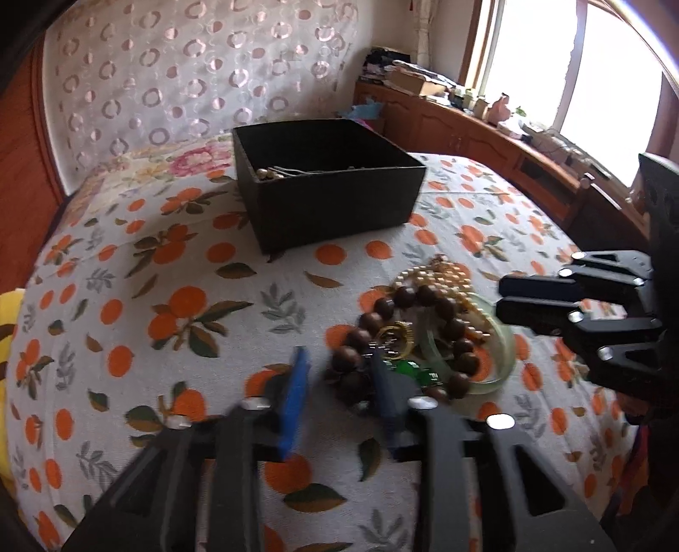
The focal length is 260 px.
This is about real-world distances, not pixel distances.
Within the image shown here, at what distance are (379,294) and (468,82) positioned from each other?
2104 millimetres

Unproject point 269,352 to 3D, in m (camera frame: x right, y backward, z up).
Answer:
(-0.037, -0.131, -0.034)

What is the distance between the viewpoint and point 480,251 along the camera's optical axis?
0.696 ft

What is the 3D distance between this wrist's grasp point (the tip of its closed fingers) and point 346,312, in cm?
3.1

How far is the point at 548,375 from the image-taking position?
0.136 meters

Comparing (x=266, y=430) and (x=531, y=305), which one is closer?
(x=266, y=430)

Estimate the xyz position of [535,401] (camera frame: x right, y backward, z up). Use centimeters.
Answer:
(12.9, -12.3, -7.4)

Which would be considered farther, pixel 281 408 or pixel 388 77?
pixel 388 77

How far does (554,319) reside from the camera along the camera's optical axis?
0.103m

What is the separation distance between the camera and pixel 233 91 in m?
1.374

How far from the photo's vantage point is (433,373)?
127mm

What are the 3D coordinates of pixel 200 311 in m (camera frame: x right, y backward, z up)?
(-0.083, -0.140, -0.014)

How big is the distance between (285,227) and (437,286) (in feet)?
0.338

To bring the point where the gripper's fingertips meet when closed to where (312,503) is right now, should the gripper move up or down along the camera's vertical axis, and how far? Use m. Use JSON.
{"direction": "down", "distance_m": 0.059}

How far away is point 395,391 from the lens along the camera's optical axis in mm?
85

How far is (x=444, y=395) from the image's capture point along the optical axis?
0.374 ft

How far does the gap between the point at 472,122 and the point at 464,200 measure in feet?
4.190

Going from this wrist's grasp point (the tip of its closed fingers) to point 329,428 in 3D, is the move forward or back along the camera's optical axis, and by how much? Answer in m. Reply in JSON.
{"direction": "back", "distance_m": 0.020}

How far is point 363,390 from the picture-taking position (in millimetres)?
112

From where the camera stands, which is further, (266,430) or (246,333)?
(246,333)

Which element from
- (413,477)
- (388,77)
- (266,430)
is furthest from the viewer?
(388,77)

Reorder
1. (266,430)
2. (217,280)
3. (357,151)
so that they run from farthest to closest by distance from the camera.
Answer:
(357,151) → (217,280) → (266,430)

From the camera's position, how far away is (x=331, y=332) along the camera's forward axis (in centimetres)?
14.4

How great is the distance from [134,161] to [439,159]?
4.028ft

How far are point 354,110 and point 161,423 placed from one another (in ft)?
6.373

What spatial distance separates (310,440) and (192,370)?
7.0cm

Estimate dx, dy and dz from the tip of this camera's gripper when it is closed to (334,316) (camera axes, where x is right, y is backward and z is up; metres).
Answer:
(-0.002, -0.020, 0.019)
